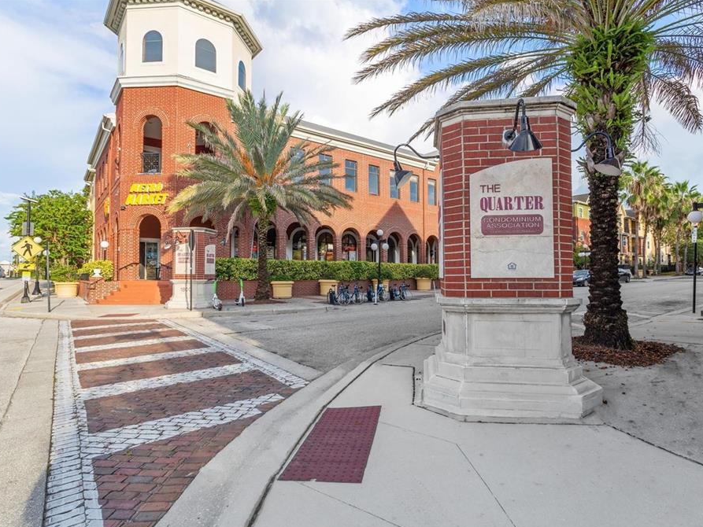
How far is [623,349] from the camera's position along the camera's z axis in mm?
6833

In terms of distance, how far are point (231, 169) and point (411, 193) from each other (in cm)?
2001

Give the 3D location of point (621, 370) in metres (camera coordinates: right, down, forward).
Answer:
(3.71, 1.48, 5.70)

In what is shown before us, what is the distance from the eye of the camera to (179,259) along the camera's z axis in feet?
59.1

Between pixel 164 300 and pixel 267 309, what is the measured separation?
23.0 feet

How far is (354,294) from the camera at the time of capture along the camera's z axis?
2216 cm

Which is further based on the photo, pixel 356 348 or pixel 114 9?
pixel 114 9

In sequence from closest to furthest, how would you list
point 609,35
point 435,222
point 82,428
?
point 82,428 < point 609,35 < point 435,222

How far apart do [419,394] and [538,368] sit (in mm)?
1391

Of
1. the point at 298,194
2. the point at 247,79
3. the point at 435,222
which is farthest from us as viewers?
the point at 435,222

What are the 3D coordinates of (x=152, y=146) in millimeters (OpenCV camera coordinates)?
(-12856, -7561, 28040)

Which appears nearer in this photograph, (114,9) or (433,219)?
(114,9)

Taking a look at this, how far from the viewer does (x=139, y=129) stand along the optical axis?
23.0 meters

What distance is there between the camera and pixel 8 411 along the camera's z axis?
5046 millimetres

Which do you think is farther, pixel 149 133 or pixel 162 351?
pixel 149 133

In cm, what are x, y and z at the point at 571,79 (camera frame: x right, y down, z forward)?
(437, -365, 831)

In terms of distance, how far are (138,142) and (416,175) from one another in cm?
2227

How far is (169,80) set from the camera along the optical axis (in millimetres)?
22813

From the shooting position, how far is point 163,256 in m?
22.9

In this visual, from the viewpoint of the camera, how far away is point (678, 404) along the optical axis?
14.4 ft

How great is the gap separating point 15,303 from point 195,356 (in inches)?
857

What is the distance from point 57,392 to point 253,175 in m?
15.9

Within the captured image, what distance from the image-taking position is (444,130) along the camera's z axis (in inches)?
195
